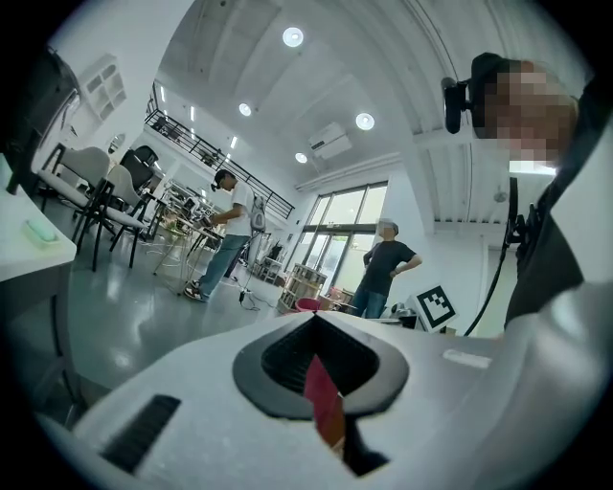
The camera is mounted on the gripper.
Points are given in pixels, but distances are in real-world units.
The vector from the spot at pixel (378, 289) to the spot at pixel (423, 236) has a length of 6.9ft.
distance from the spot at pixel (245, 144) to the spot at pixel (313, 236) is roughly 17.0ft
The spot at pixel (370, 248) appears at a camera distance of 12.1ft.
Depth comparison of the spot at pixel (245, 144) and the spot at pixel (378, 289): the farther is the spot at pixel (245, 144).
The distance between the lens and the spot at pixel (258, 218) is 4.9ft.
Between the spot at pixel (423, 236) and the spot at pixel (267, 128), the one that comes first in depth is the spot at pixel (423, 236).
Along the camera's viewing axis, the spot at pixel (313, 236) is 18.0ft out.
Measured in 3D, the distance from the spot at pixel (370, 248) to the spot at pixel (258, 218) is 10.1ft.
